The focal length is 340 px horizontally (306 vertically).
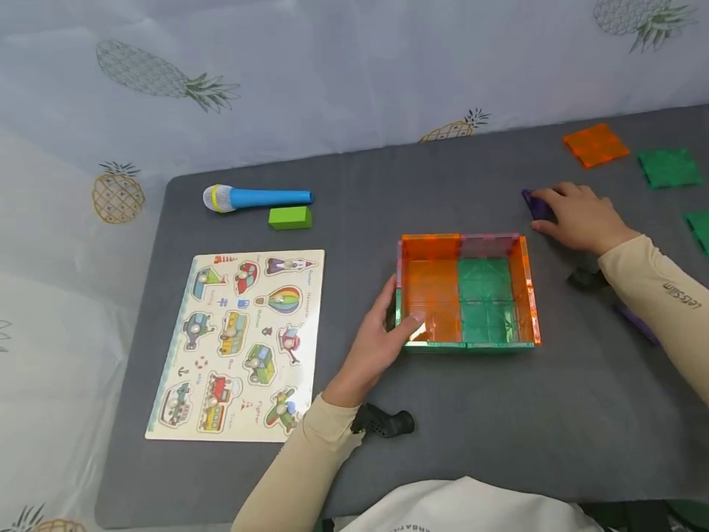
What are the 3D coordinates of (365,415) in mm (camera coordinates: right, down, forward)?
(14, 192, 393)

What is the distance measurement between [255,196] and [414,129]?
0.301m

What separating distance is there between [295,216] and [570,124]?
50.4 cm

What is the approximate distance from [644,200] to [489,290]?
0.933 ft

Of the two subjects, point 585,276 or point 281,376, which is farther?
point 281,376

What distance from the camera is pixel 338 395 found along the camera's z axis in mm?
373

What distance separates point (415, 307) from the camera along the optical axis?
18.88 inches

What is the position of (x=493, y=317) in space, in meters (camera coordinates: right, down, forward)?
(0.193, 0.079, 0.451)

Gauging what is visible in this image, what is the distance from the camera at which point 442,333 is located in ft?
1.495

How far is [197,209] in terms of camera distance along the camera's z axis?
0.643 m

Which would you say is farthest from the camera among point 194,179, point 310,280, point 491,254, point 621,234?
point 194,179

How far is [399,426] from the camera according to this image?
0.378 m

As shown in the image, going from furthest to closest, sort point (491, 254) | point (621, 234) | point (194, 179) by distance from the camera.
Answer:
point (194, 179) → point (491, 254) → point (621, 234)

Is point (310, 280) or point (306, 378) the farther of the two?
point (310, 280)

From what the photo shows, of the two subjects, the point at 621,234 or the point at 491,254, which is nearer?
the point at 621,234

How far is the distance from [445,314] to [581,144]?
396mm

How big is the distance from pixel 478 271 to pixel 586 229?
0.505ft

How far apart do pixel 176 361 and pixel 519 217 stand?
0.566m

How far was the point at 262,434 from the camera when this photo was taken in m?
0.460

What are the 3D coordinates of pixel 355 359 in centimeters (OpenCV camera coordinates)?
(0.2, 11.5, 38.1)

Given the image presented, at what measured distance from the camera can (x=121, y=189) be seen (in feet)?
2.231

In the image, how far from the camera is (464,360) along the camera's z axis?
0.444 m

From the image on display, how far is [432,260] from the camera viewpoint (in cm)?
49.4
